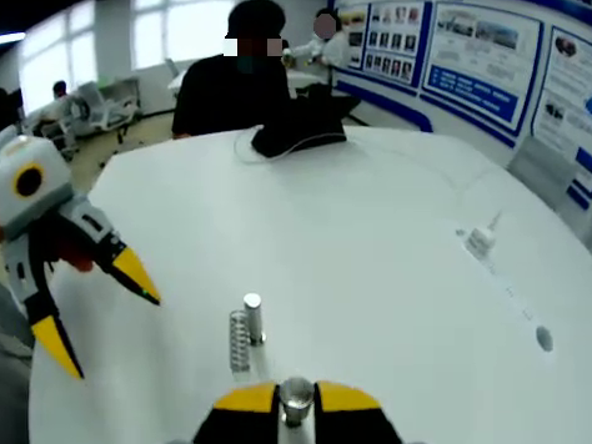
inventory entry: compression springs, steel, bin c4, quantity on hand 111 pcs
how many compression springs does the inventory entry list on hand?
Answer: it lists 111 pcs on hand.
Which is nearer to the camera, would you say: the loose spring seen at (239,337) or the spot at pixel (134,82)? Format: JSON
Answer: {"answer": "loose spring seen at (239,337)"}
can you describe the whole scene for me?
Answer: a robot's yellow-tipped gripper is holding a metal piece at the near edge of a white table, with a spring and a shiny cylinder standing just beyond it and another gripper off to the left. a person in dark clothes sits at the far side of the table behind a dark object. further back there are other people, bright windows, and blue and white display boards on the wall.
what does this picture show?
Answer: a white table with a metal spring and cylinder on it, with yellow-tipped robot grippers in view and people in the room behind.
